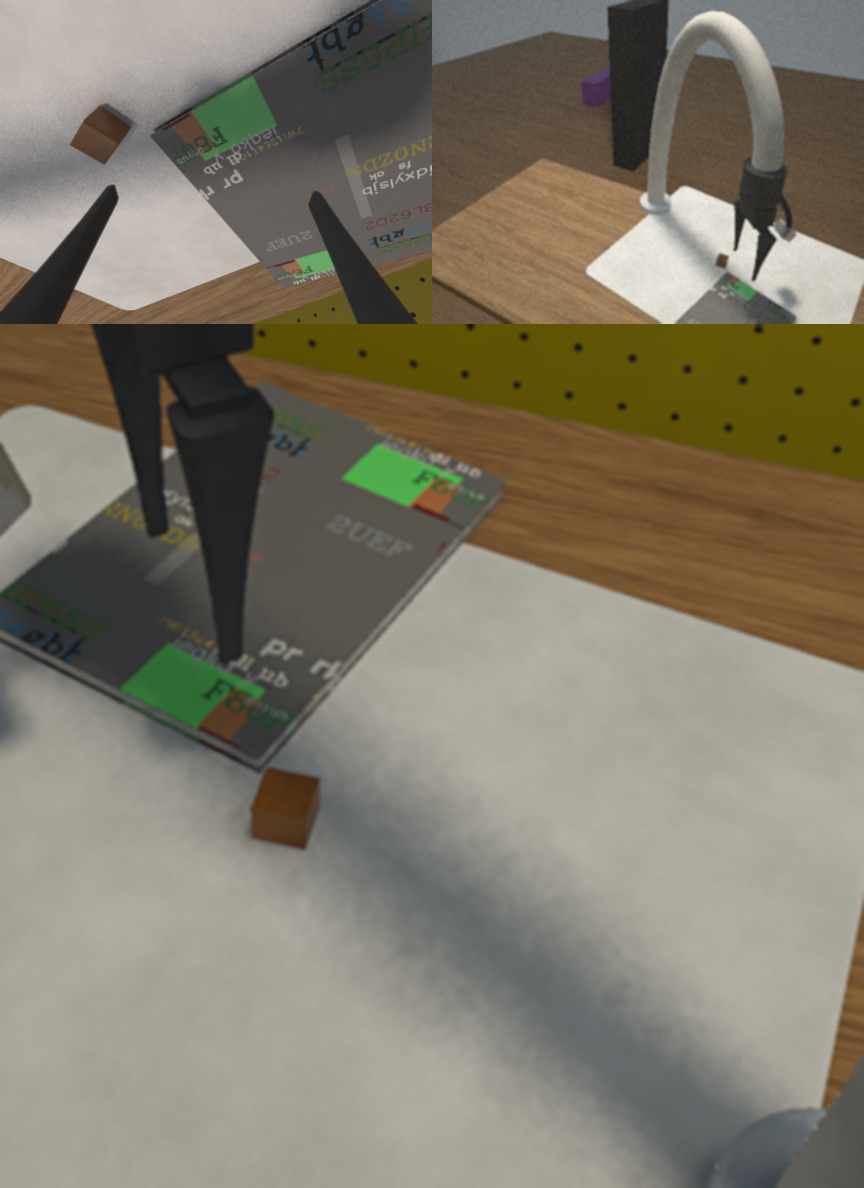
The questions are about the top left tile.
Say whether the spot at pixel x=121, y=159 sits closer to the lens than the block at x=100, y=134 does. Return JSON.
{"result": false}
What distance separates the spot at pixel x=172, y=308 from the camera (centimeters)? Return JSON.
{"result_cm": 34.2}
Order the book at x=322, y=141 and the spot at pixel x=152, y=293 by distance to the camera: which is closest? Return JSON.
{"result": "book at x=322, y=141"}
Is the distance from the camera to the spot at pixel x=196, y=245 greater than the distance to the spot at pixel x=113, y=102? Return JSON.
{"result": true}
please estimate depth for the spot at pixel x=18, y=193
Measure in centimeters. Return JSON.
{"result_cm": 20.2}
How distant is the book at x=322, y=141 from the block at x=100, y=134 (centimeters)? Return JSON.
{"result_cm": 14.5}
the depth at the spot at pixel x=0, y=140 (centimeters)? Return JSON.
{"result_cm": 16.9}
